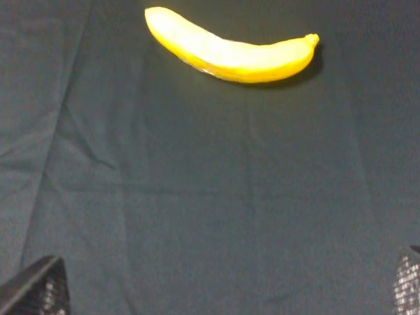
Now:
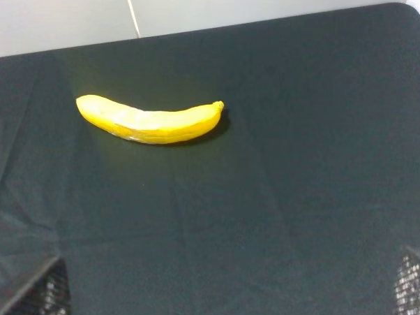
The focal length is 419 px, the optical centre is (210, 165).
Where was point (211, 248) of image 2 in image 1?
[283, 222]
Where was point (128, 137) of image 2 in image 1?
[201, 69]
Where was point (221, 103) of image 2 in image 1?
[316, 37]
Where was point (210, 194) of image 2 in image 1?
[288, 156]
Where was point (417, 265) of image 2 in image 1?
on the gripper
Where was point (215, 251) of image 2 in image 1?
[286, 226]
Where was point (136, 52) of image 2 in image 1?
out of view
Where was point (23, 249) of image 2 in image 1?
[85, 187]
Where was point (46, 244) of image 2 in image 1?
[108, 186]
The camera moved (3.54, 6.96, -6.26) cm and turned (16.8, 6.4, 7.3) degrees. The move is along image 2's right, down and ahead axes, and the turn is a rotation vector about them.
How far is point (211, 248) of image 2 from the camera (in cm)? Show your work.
In image 1: (283, 222)
Lens distortion: small
Without the rotation = (283, 222) rotated by (-16.8, -6.4, -7.3) degrees = (255, 346)
Parallax in y = 346 - 248 = 98 px
Pixels from centre = 346 - 165 = 181 px
Depth = (focal length * move down - pixels from centre * move ahead) / parallax = (419 * 6.96 - 181 * (-6.26)) / 98 = (2916.24 - (-1133.06)) / 98 = 4049.3 / 98 = 41.3 cm
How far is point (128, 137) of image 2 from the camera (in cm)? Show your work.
In image 1: (201, 69)
Lens distortion: small
Without the rotation = (201, 69) rotated by (-16.8, -6.4, -7.3) degrees = (150, 198)
Parallax in y = 198 - 137 = 61 px
Pixels from centre = 198 - 165 = 33 px
Depth = (focal length * move down - pixels from centre * move ahead) / parallax = (419 * 6.96 - 33 * (-6.26)) / 61 = (2916.24 - (-206.58)) / 61 = 3122.82 / 61 = 51.2 cm
